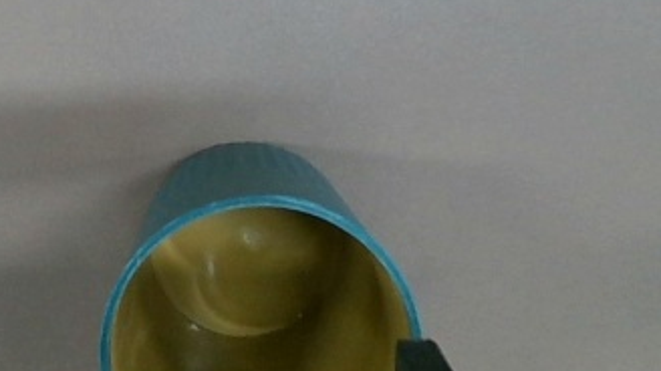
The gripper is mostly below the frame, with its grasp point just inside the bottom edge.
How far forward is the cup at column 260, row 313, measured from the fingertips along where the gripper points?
12.0 cm
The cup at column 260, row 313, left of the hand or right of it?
right
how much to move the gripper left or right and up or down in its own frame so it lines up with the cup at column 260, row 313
right 2.8 cm / down 4.3 cm
